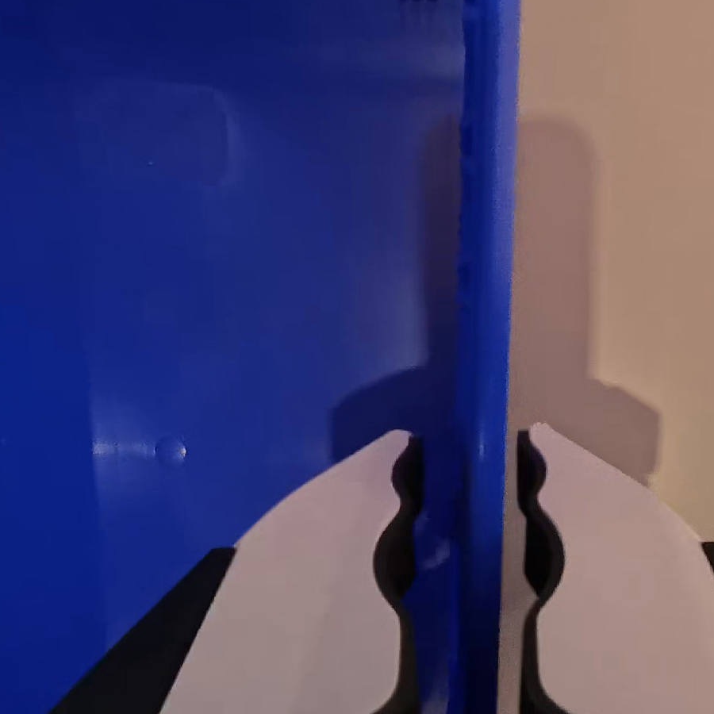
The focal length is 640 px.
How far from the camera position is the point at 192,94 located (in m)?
0.211

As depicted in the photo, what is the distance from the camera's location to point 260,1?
8.08 inches

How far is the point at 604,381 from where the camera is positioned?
18.3cm

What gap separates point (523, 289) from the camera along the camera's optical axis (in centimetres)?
19.0

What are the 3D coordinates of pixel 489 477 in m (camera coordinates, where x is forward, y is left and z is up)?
(0.098, -0.022, -0.020)

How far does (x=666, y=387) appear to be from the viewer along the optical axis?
0.585 feet

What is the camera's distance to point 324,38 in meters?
0.201

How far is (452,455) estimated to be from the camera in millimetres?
186

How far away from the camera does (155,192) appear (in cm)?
21.5

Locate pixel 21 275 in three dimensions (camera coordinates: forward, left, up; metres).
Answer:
(0.226, 0.097, 0.020)

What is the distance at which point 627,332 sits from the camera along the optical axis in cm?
18.2
